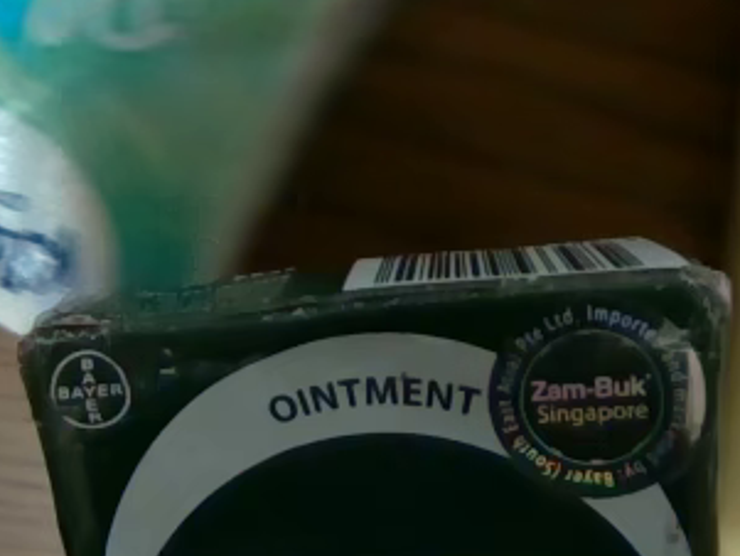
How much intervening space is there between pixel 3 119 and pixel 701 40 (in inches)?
3.85

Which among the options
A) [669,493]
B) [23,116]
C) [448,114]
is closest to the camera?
[669,493]

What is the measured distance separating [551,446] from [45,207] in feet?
0.207

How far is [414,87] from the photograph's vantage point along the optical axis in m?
0.122

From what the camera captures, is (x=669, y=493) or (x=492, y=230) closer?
(x=669, y=493)

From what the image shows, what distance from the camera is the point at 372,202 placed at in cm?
12.5

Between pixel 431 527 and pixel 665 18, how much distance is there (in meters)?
0.088

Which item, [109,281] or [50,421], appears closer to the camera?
[50,421]

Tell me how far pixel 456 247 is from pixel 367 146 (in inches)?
0.82

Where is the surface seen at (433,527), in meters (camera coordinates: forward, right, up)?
(0.070, 0.006, -0.022)

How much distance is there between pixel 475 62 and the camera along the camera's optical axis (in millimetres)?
121

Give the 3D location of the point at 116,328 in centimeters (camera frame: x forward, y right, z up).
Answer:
(7.2, -2.3, -0.5)

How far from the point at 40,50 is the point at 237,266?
0.150 feet

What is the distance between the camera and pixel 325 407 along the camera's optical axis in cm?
7.0

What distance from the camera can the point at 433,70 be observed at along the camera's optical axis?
121 millimetres

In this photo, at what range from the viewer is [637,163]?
12.5cm

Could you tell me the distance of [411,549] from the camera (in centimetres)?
7.1

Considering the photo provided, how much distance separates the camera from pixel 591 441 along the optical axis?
69mm

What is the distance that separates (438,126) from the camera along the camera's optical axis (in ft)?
0.403

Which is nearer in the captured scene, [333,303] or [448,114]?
[333,303]

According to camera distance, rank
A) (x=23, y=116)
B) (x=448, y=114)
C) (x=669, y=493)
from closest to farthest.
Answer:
(x=669, y=493), (x=23, y=116), (x=448, y=114)

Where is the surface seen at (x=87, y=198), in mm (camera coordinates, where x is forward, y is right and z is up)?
(94, -33, 9)
